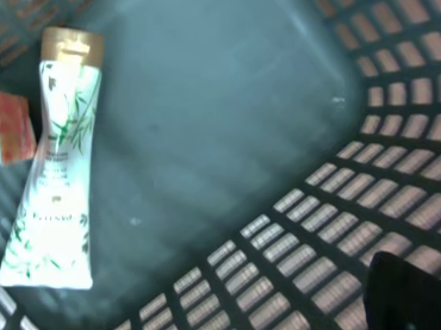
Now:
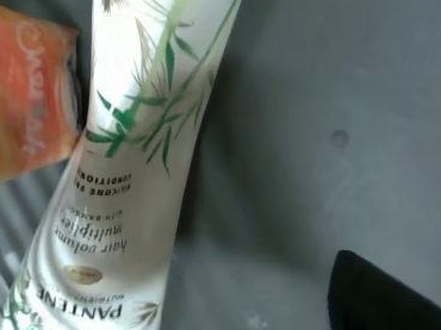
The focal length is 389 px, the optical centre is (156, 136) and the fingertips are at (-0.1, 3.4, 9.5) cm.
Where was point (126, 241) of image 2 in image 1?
[69, 181]
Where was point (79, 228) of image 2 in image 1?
[49, 177]
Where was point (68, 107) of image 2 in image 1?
[31, 132]
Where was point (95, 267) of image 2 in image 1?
[58, 195]
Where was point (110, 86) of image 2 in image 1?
[57, 117]
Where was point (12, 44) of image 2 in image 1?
[14, 107]
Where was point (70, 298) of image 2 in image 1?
[49, 212]
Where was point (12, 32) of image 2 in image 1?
[13, 102]
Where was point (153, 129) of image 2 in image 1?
[73, 133]
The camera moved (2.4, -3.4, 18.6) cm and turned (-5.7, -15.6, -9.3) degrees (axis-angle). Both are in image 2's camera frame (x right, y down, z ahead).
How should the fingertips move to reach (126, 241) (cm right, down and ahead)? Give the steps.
Match in image 1: (69, 181)
Lens distortion: small
Without the rotation = (69, 181) rotated by (5.7, 15.6, 9.3) degrees = (173, 136)
Parallax in y = 136 − 241 = -105 px
Pixels from centre = 136 − 136 = 0 px
Depth = (focal length × move down − pixels from centre × move ahead) / parallax = (389 × (-3.4) − 0 × 18.6) / (-105) = (-1322.6 − 0) / (-105) = -1322.6 / (-105) = 12.6 cm
Right of the camera = (x − centre x) × depth / focal length = (126 − 156) × 12.6 / 389 = -1.0 cm
Down from the camera = (y − centre y) × depth / focal length = (241 − 136) × 12.6 / 389 = 3.4 cm
From the fingertips = (right, down, depth) − fingertips = (-1.0, 3.4, 12.6) − (-0.1, 3.4, 9.5) = (-0.9, 0.0, 3.1) cm
Between the fingers? no
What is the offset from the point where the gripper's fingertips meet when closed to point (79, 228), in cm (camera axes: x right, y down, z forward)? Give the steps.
Match in image 1: (49, 177)
Lens distortion: small
Without the rotation = (49, 177) rotated by (5.7, 15.6, 9.3) degrees = (155, 129)
Parallax in y = 129 − 228 = -99 px
Pixels from centre = 129 − 136 = -7 px
Depth = (focal length × move down − pixels from centre × move ahead) / parallax = (389 × (-3.4) − (-7) × 18.6) / (-99) = (-1322.6 − (-130.2)) / (-99) = -1192.4 / (-99) = 12.0 cm
Right of the camera = (x − centre x) × depth / focal length = (79 − 156) × 12.0 / 389 = -2.4 cm
Down from the camera = (y − centre y) × depth / focal length = (228 − 136) × 12.0 / 389 = 2.8 cm
From the fingertips = (right, down, depth) − fingertips = (-2.4, 2.8, 12.0) − (-0.1, 3.4, 9.5) = (-2.3, -0.6, 2.5) cm
Between the fingers? no
